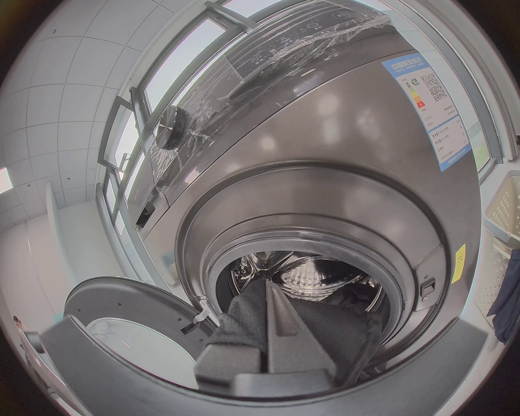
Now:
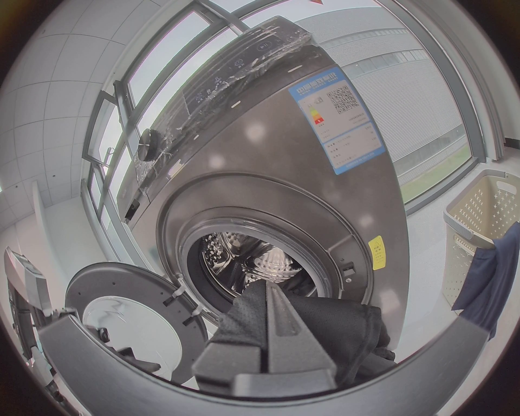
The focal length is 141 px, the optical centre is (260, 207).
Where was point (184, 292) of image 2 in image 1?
[207, 318]
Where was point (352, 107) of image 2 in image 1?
[443, 97]
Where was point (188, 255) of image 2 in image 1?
[219, 277]
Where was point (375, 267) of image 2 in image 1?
[453, 280]
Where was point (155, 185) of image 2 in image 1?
[178, 182]
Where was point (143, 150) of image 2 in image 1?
[164, 135]
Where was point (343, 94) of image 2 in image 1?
[433, 81]
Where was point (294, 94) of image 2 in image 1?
[389, 69]
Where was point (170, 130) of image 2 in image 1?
[207, 103]
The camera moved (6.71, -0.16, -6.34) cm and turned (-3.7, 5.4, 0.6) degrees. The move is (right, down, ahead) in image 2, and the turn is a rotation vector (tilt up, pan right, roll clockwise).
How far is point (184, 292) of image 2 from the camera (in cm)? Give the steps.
Match in image 1: (207, 318)
Lens distortion: too large to triangulate
Depth ~ 31.6 cm
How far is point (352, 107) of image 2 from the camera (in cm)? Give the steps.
Match in image 1: (443, 97)
Lens distortion: too large to triangulate
Depth ~ 11.1 cm
